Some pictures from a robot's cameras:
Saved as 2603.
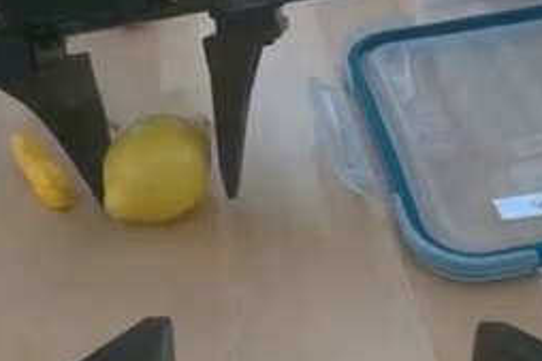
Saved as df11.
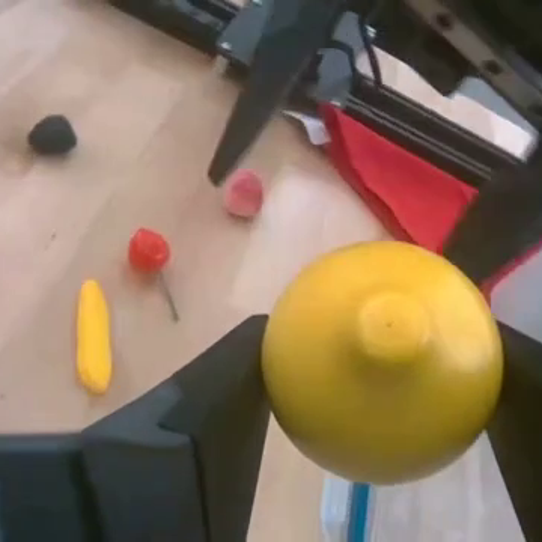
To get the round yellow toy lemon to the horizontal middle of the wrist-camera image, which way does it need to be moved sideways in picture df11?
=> Left
